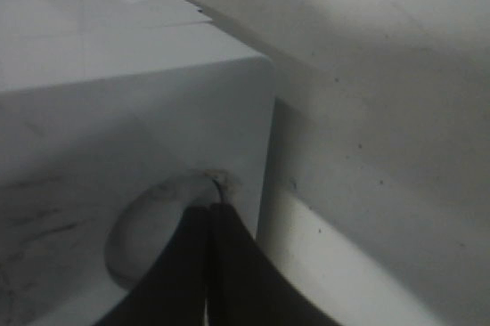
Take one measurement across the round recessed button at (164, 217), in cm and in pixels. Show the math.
True size ≈ 3.6 cm
Edges: (106, 266), (222, 170)
Size in pixels = √((222 − 106)² + (266 − 170)²) = 151 px
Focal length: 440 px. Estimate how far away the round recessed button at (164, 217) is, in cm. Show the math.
Distance = focal length × true size ÷ size in pixels = 440 × 3.6 ÷ 151 = 10.5 cm
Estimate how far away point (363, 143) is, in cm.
11.4
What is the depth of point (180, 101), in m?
0.099
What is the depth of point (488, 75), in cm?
8.5
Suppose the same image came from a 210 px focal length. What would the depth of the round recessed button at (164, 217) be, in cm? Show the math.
Distance = focal length × true size ÷ size in pixels = 210 × 3.6 ÷ 151 = 5.0 cm
